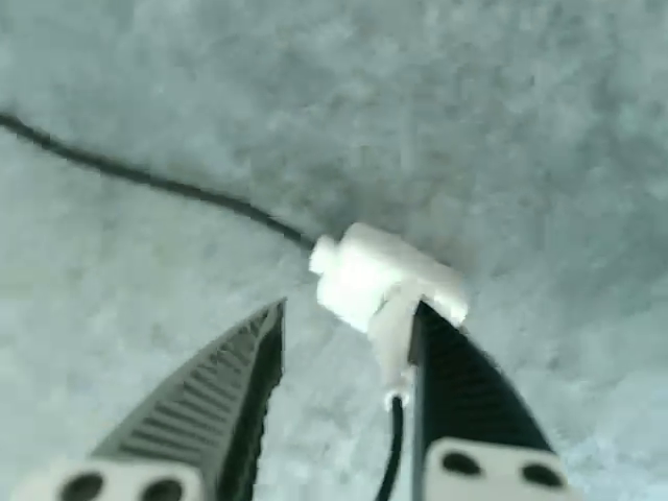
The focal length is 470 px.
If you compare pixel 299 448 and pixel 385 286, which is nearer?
pixel 385 286

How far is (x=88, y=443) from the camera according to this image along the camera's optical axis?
0.748 feet

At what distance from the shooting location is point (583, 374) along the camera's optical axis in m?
0.195

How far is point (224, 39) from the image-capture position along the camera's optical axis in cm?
14.7

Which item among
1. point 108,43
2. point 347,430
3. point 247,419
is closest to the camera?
point 247,419

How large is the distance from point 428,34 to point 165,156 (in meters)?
0.094

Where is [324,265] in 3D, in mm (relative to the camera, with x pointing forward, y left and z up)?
(156, 0, -6)

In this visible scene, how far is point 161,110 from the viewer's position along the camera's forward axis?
0.515ft

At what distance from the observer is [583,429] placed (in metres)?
0.206

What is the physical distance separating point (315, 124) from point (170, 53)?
0.164ft

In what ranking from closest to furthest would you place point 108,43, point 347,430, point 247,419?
1. point 247,419
2. point 108,43
3. point 347,430

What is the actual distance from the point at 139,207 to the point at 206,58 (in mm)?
59

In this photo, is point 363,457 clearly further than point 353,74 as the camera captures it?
Yes

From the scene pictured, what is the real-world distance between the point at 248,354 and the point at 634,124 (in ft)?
0.462

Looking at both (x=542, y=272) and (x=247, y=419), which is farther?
(x=542, y=272)

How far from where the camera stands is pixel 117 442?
83 mm

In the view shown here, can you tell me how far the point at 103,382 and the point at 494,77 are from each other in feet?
0.648

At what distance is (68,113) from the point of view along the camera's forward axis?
15.9 cm

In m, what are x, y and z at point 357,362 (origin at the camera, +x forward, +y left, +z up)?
(0.200, -0.014, -0.049)

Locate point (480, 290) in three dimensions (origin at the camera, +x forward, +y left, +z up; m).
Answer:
(0.182, -0.060, -0.017)

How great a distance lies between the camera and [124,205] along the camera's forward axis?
0.568ft

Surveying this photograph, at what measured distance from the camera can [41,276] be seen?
0.615ft

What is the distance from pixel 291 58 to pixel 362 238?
0.061 metres
